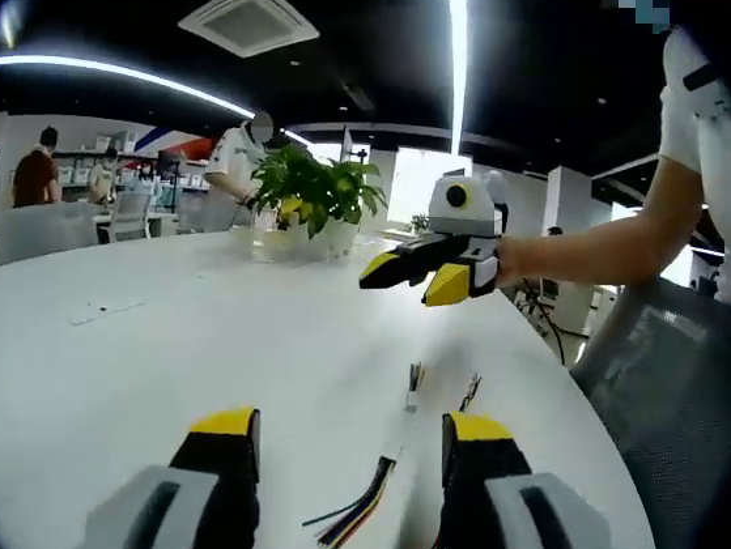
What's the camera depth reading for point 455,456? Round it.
0.07 meters.
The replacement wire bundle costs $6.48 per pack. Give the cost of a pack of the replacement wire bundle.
$6.48
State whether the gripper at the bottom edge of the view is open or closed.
Open
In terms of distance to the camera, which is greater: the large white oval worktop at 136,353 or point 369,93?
Point 369,93.
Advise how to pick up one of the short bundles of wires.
Pinch it gently across the middle.
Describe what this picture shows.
A gripper with yellow-tipped jaws is over a white table with short bundles of coloured wires, while a person holds a similar gripper near a leafy green plant in a busy office or workshop.
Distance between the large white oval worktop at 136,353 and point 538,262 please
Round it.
0.46 meters.
